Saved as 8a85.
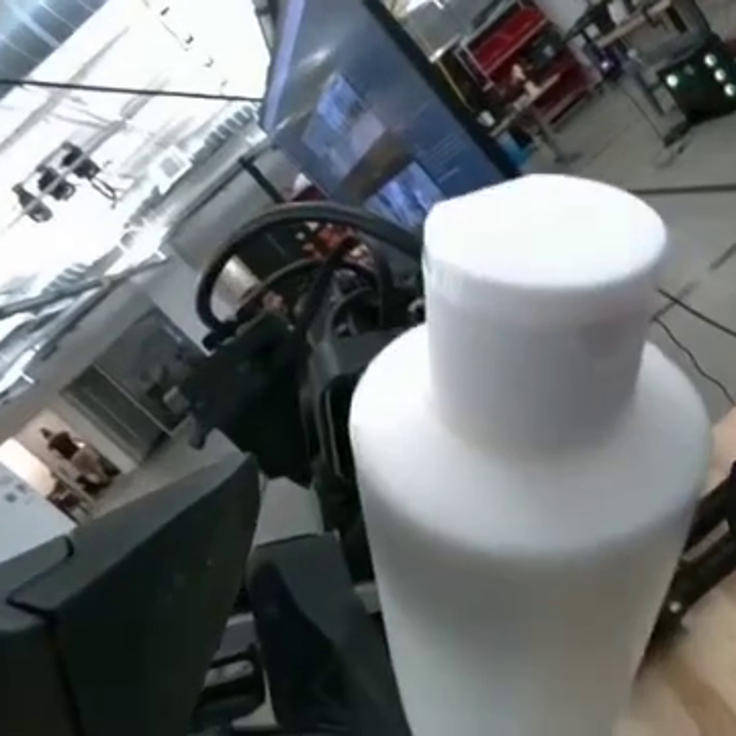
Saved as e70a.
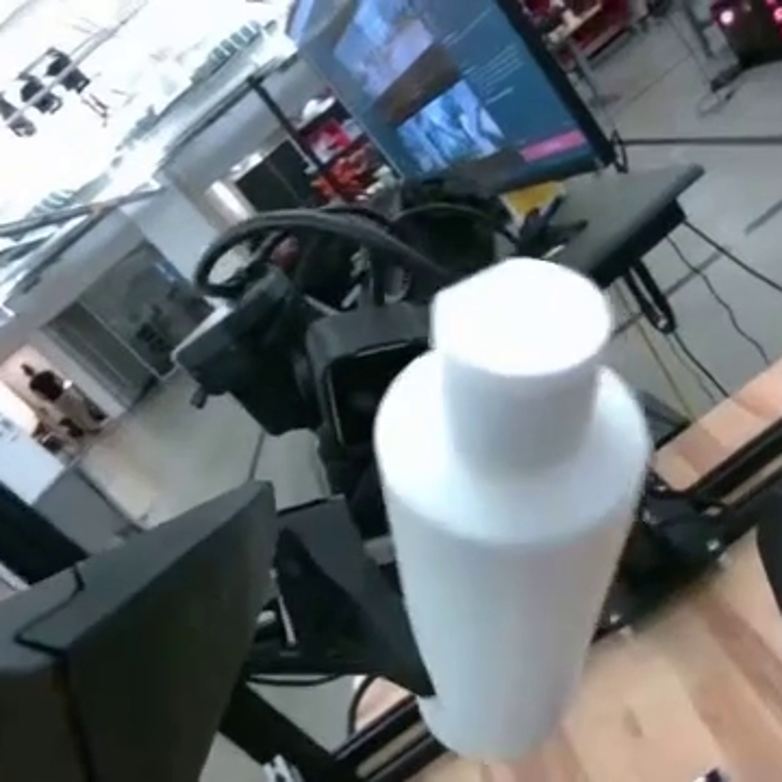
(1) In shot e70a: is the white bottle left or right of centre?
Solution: right
